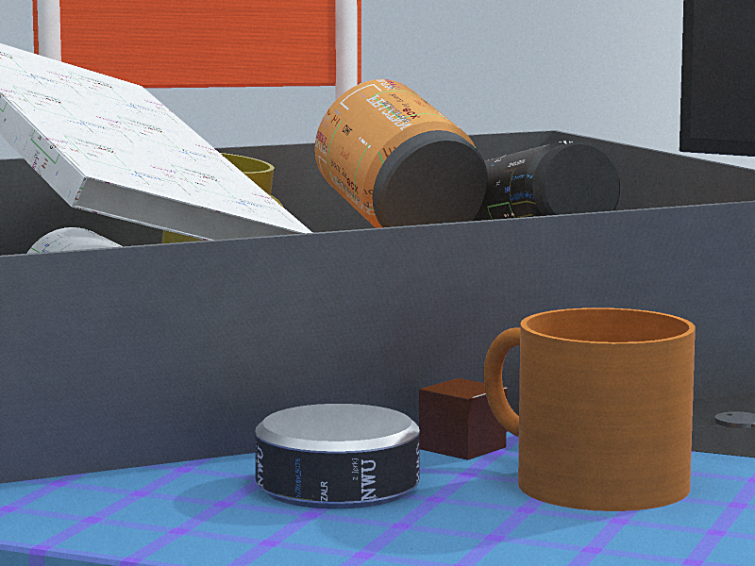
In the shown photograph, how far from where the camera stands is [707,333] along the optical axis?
1.210 metres

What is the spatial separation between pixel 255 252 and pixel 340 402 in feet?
0.335

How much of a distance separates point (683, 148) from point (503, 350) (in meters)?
0.552

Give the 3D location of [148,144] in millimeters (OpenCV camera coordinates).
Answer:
(-144, -87, 1243)

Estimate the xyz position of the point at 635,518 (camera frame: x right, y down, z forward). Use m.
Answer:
(0.127, 0.116, 0.978)

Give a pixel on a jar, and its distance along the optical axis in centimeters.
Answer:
(399, 158), 130.1 centimeters

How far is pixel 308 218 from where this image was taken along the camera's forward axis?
4.981 feet

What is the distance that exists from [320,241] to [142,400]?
13.1cm

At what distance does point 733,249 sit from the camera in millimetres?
1208

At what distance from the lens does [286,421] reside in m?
1.025

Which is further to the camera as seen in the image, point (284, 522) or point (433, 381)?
point (433, 381)

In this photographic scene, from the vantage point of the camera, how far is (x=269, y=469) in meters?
1.002

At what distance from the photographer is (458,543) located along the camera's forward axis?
938mm

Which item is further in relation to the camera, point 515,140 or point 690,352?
point 515,140

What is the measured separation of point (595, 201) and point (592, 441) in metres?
0.331

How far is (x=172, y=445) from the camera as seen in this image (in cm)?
107.3

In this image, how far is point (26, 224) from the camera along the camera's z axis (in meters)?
1.425

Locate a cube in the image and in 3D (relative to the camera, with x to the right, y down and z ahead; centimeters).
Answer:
(459, 420), at (4.5, 7.5, 108.0)
